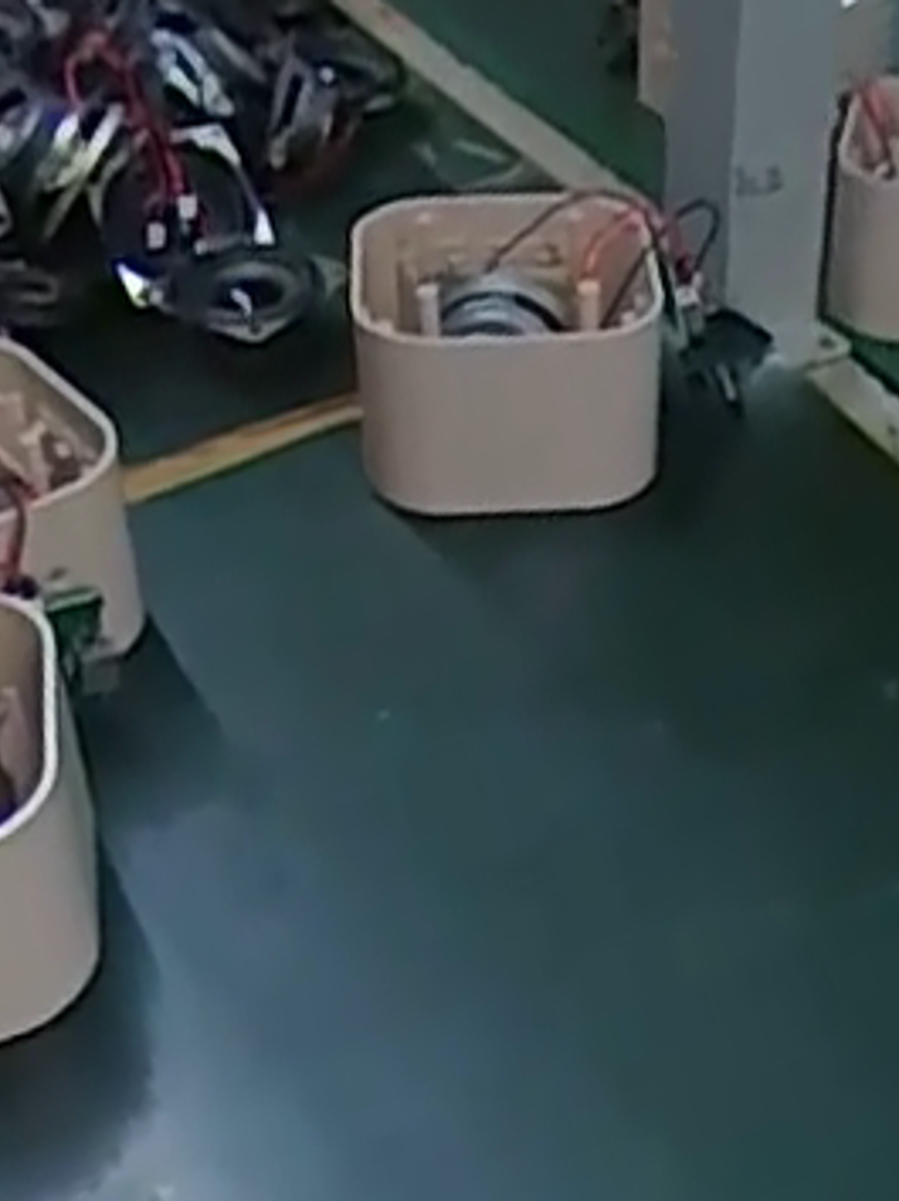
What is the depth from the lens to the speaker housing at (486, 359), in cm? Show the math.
Edges: (512, 191), (510, 515)
True span across the view ~ 9.7 cm
Span in the image = sqrt((512 - 510)**2 + (515 - 191)**2) = 324 px
Focal length ~ 2010 px
Depth = focal length * true span / span in the image = 2010 * 9.7 / 324 = 60.2 cm
